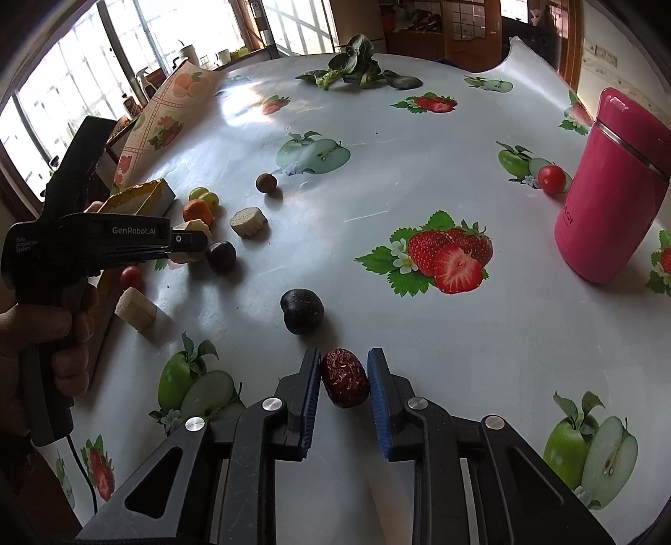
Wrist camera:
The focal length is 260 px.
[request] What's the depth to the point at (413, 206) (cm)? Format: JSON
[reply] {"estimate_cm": 19.6}
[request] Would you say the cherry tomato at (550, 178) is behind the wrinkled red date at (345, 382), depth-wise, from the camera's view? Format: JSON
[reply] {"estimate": true}
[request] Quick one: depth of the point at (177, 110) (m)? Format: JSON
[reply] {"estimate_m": 0.385}
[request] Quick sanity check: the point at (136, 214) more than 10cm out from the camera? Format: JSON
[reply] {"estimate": true}
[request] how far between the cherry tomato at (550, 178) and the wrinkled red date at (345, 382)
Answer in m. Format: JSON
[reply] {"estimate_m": 0.242}
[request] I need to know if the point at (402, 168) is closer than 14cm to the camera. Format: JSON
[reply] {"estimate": false}
